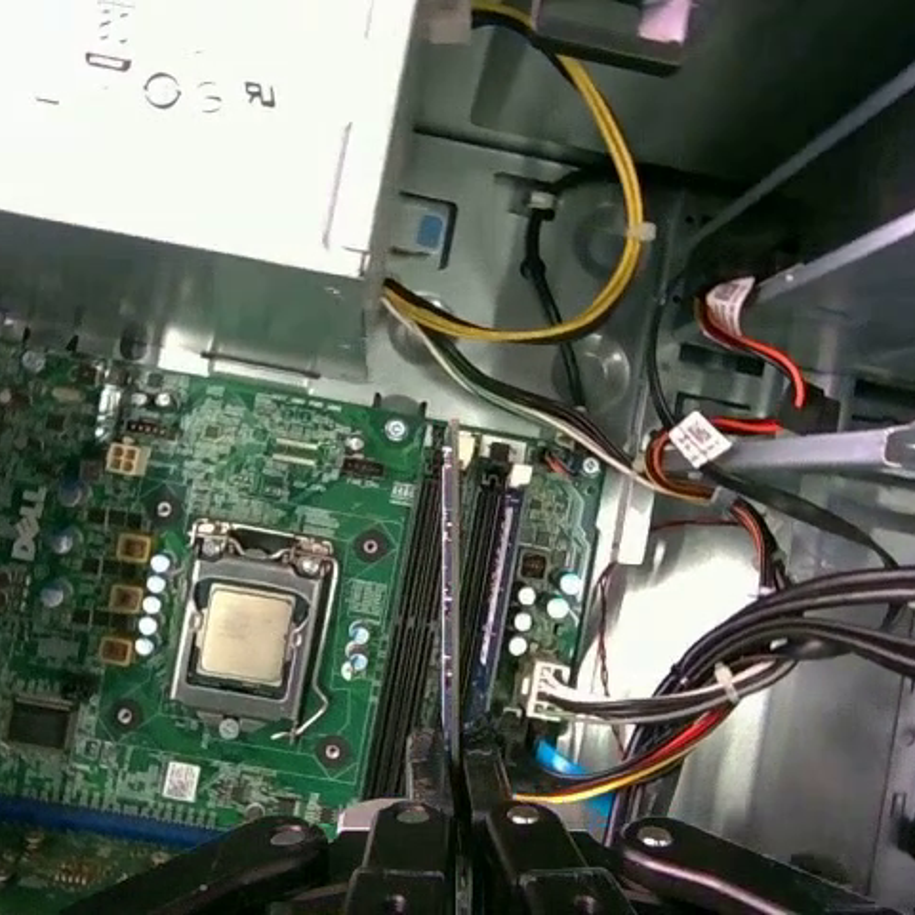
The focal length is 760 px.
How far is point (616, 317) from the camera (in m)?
0.292
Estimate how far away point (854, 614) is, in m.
0.239
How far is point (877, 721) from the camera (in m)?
0.303
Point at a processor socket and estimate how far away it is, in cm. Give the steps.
Pixel: (264, 589)
Opposite edges: (237, 717), (268, 531)
Size in pixels = √((268 - 237)² + (717 - 531)²) = 189 px
Real size ≈ 6.6 cm
Depth = focal length × real size / size in pixels = 760 × 6.6 / 189 = 26.5 cm
